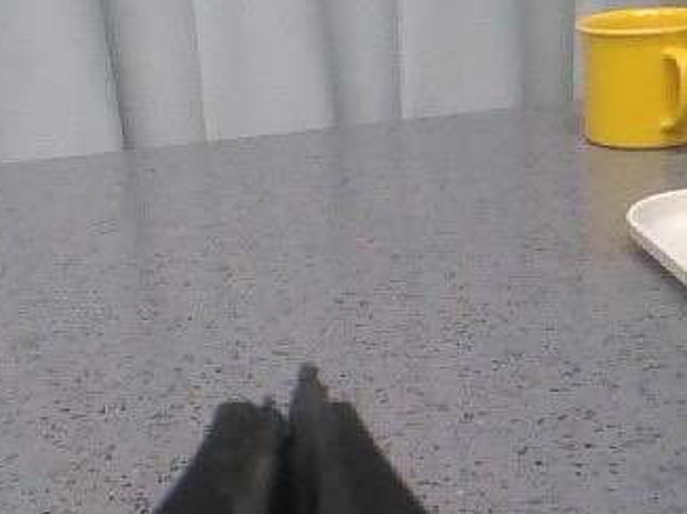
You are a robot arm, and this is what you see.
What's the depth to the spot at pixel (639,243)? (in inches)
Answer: 17.2
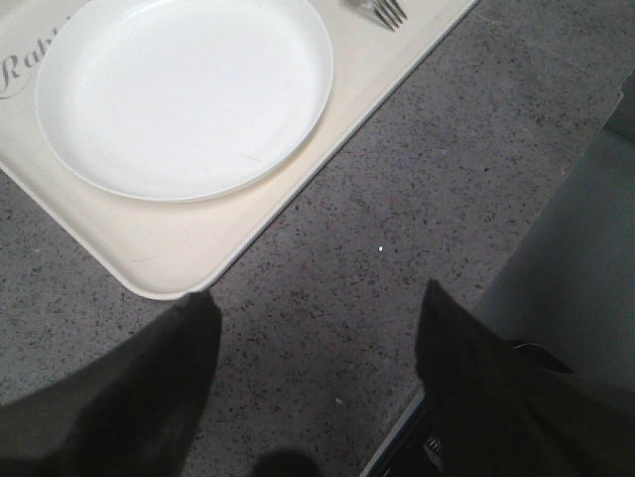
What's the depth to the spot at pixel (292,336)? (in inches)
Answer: 10.0
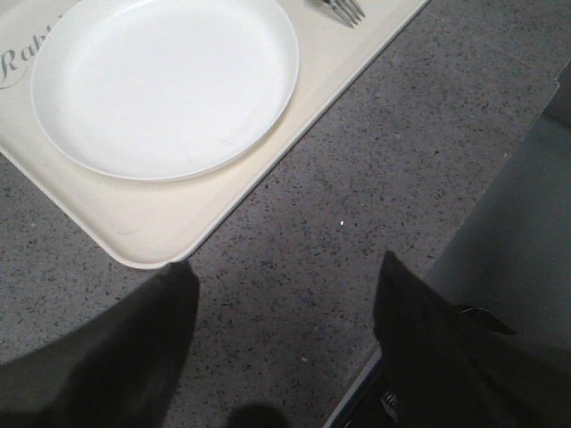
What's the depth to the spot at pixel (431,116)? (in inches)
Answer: 11.9
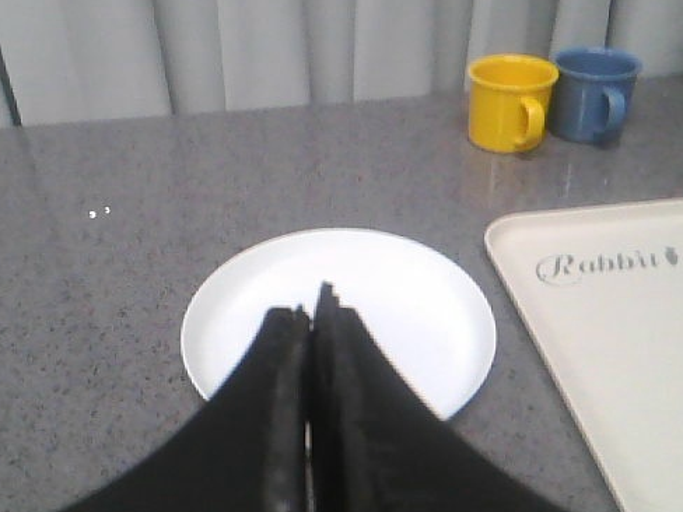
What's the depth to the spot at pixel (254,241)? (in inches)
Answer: 20.3
